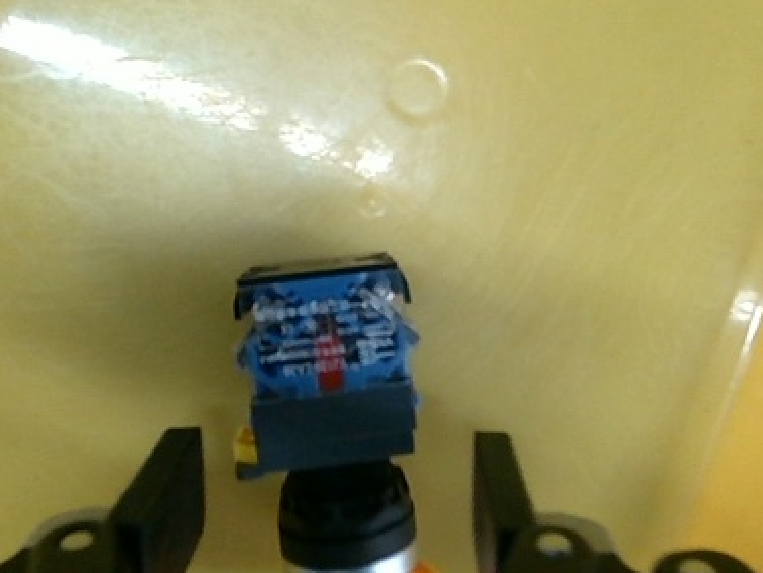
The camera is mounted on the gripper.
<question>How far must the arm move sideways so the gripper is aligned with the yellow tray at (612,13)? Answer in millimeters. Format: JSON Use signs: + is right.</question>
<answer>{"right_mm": 67}</answer>
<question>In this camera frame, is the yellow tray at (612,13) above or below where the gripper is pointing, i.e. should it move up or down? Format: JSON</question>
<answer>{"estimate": "up"}</answer>
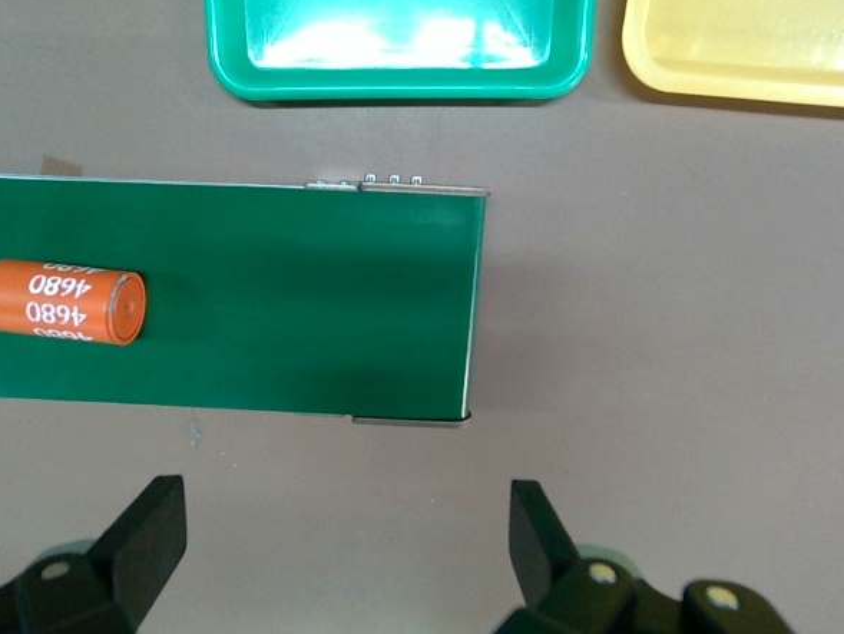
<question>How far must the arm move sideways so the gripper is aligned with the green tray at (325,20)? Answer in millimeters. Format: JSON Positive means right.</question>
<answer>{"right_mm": -30}</answer>
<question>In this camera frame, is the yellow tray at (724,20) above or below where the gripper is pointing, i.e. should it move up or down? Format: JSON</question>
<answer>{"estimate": "up"}</answer>
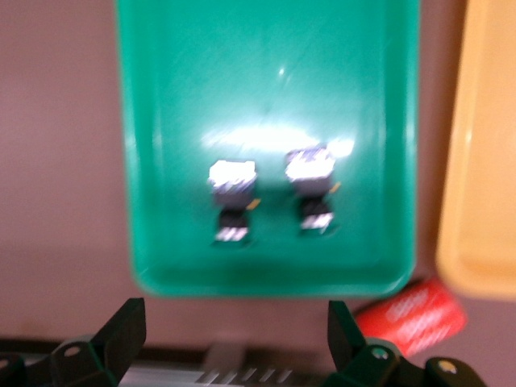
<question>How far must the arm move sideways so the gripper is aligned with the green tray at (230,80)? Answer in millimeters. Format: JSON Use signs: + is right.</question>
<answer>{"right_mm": -15}</answer>
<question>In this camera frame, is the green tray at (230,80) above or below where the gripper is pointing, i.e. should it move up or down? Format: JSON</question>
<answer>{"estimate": "up"}</answer>
